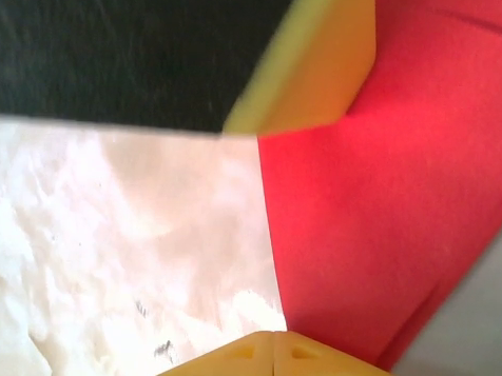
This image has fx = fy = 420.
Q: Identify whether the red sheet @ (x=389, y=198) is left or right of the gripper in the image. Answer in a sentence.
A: The answer is right.
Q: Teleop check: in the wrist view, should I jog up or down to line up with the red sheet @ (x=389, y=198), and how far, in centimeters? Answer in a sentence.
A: Jog 3.5 cm up.
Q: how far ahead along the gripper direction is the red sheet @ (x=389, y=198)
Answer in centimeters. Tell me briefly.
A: Around 0.7 cm to go.
